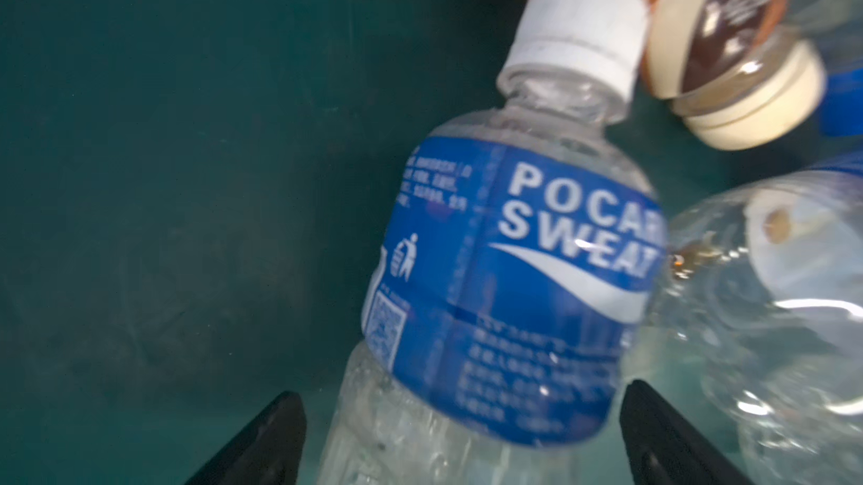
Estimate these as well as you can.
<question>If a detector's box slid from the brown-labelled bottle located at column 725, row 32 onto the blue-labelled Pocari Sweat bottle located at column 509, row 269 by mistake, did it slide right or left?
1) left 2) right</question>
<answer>1</answer>
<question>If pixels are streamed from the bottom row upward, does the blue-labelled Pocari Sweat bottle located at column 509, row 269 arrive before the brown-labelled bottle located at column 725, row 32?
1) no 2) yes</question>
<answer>2</answer>
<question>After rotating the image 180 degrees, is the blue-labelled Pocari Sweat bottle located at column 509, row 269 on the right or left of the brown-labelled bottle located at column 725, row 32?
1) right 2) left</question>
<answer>1</answer>
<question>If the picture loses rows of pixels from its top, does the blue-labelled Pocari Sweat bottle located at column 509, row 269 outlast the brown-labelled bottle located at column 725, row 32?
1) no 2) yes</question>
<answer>2</answer>
